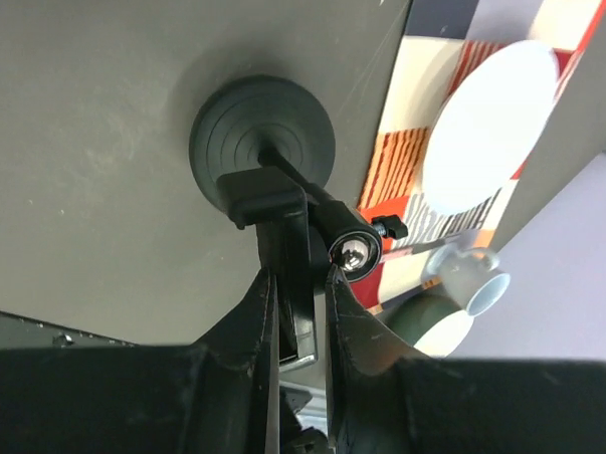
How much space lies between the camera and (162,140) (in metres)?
0.301

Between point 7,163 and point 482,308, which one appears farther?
point 482,308

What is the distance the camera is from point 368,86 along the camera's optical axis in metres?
0.371

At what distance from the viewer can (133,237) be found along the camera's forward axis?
337mm

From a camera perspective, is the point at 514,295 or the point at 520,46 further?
the point at 514,295

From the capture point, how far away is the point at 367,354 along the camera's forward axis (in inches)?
2.81

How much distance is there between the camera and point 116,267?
1.131 ft

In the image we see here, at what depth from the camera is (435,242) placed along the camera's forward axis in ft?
1.972

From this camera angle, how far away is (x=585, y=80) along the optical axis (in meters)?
0.560

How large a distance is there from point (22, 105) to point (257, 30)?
166 millimetres

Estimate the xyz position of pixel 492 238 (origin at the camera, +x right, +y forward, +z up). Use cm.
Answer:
(34.4, 70.9, -2.1)

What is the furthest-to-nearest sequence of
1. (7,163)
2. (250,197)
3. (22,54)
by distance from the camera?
(7,163) > (22,54) > (250,197)

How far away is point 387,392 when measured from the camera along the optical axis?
0.041 metres

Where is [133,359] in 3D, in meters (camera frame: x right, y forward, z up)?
(-0.015, 0.034, -0.011)

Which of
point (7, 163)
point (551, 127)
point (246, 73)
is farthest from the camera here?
point (551, 127)

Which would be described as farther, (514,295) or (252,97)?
(514,295)

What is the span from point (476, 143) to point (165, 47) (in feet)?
1.229

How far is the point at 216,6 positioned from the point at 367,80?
156 mm

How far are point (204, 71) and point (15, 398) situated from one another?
29.0 centimetres

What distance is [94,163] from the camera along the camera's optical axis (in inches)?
11.22

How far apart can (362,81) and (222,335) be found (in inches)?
13.04

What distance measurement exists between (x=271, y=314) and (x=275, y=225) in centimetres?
3.6

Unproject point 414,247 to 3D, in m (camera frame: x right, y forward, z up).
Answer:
(0.163, 0.576, -0.030)
